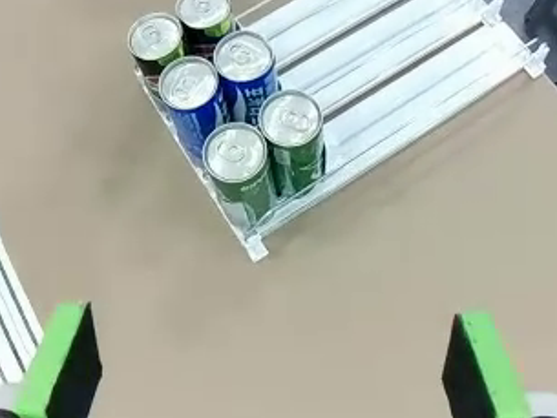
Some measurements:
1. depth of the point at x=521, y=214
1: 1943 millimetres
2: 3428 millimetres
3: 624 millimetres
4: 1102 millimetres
3
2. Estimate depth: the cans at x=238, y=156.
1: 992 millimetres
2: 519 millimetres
2
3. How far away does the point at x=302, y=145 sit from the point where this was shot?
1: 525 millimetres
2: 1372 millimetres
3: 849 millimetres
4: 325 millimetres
1
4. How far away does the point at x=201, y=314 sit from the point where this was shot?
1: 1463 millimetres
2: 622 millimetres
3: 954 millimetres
2
